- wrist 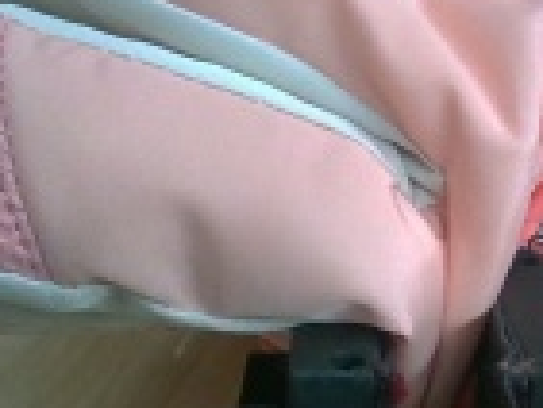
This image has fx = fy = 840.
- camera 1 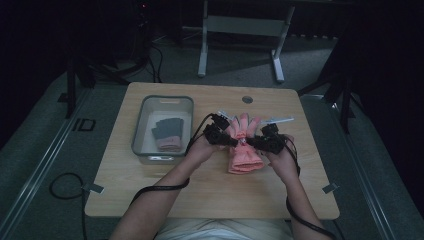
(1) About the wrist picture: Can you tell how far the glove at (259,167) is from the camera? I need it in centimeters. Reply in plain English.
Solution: The glove at (259,167) lies at roughly 7.7 centimeters from the camera.
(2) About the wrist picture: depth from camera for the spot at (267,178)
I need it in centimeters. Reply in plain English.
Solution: Seen from the camera, the spot at (267,178) lies at a depth of 7.7 centimeters.
